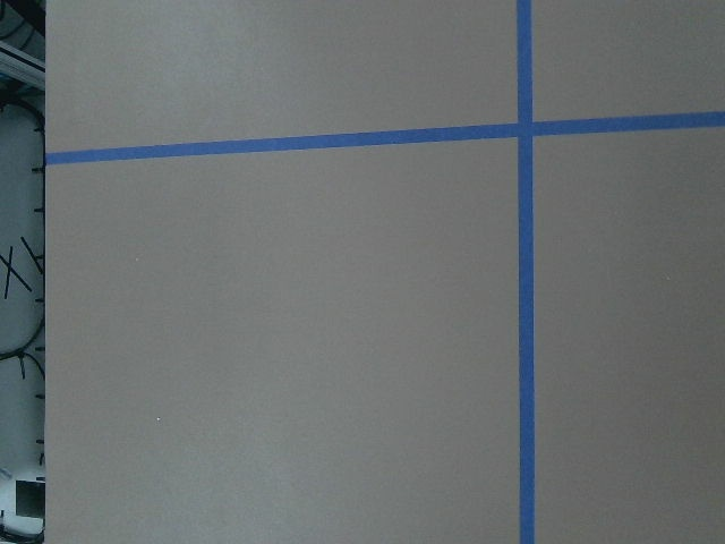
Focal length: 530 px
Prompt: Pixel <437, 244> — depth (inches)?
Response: approximately 15.1 inches

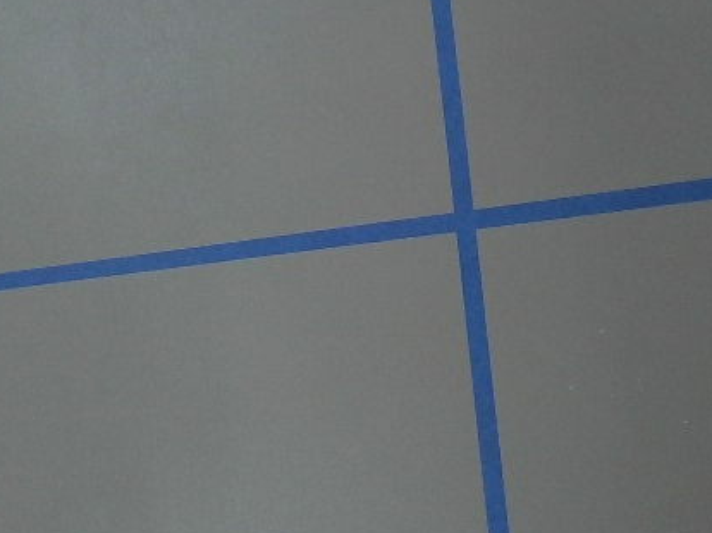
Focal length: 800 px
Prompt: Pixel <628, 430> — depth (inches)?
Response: approximately 14.8 inches

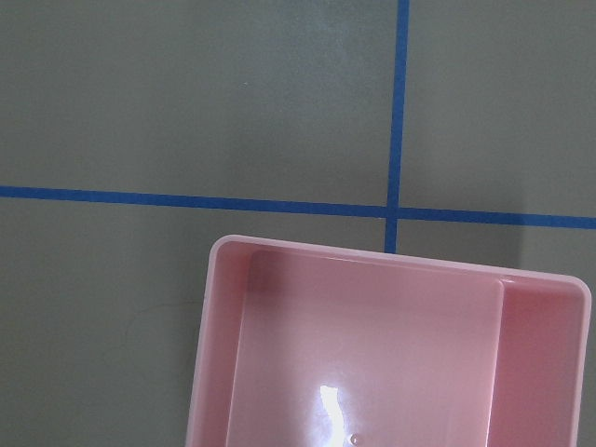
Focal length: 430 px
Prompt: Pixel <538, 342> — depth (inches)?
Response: approximately 12.5 inches

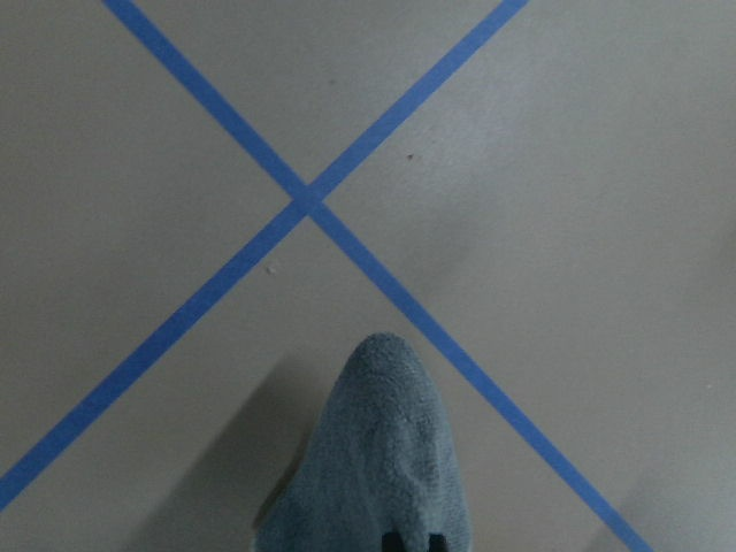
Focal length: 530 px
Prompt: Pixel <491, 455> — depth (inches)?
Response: approximately 11.7 inches

